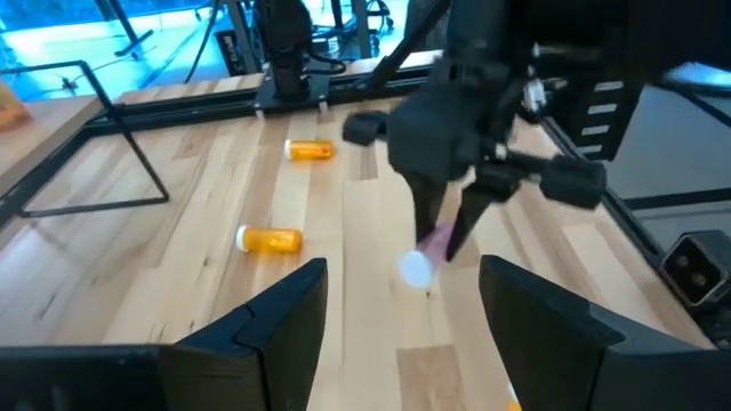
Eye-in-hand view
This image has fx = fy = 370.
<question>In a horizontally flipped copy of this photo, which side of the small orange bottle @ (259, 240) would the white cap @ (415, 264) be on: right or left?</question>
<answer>Left</answer>
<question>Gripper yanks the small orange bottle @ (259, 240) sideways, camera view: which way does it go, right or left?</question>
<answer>Right</answer>
